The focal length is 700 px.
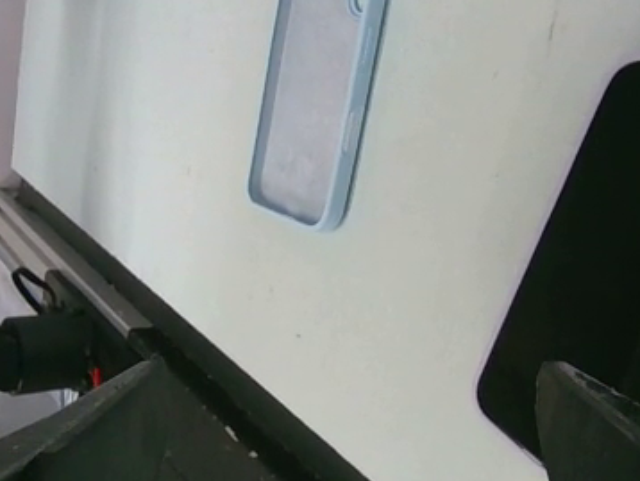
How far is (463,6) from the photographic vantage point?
0.987 feet

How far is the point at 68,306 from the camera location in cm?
60.8

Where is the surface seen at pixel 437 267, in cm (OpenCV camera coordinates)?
(5.2, 1.2, 31.0)

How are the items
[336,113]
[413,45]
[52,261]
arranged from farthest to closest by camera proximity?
[52,261] → [336,113] → [413,45]

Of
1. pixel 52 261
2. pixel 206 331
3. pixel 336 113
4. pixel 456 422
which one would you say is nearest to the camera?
pixel 456 422

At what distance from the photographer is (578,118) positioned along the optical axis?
258 millimetres

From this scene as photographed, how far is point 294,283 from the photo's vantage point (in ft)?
1.277

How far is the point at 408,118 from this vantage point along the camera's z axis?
1.067 feet

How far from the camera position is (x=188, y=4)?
0.478 metres

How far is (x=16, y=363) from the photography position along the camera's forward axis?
528 mm

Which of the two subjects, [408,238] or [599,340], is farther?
[408,238]

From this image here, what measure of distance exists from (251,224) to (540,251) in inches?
8.15

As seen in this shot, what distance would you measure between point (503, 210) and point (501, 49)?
65 millimetres

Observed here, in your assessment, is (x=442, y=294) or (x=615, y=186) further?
(x=442, y=294)

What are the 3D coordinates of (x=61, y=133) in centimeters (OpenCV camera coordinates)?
(-23.3, -9.6, 65.3)

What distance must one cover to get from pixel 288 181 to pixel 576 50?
0.178 meters

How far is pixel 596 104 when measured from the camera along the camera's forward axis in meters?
0.252

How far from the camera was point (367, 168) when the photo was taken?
0.345 m

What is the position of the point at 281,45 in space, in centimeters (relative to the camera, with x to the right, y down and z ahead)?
(-2.1, -10.7, 39.8)

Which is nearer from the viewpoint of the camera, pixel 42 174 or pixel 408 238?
pixel 408 238

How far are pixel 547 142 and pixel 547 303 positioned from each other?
0.205 feet

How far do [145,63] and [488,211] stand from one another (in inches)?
12.90

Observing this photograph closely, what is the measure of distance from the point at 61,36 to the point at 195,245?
295mm
